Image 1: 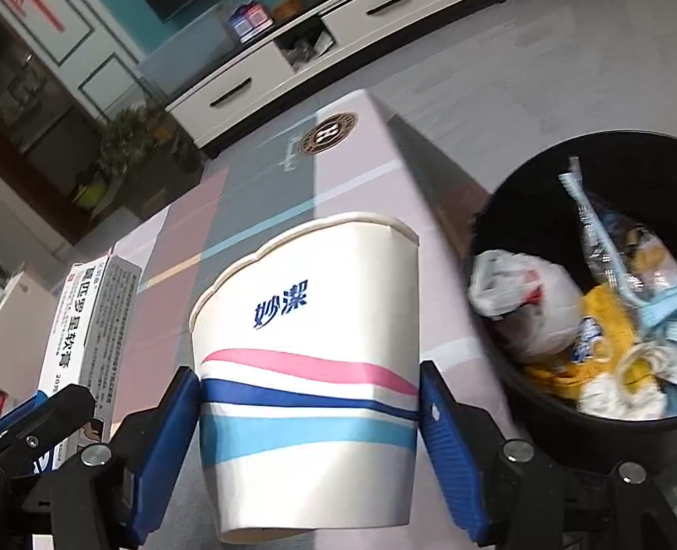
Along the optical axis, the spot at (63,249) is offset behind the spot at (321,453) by 252.1 cm.
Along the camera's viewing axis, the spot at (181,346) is 37.4 cm out.
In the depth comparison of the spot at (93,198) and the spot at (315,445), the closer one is the spot at (315,445).
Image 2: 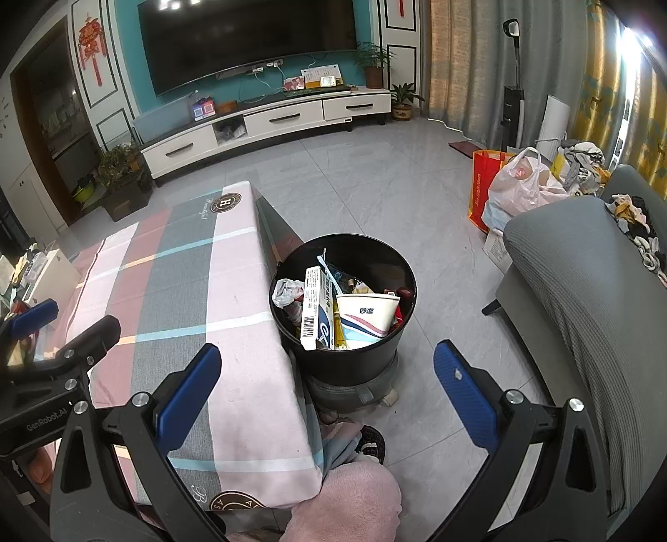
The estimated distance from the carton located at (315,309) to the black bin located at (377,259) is 16.0 cm.
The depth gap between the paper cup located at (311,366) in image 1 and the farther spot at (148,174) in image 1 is 164.6 cm.
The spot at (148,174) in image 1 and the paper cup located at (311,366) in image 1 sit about 192.7 cm from each other.
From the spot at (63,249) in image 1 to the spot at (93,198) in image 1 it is 51.7 cm.
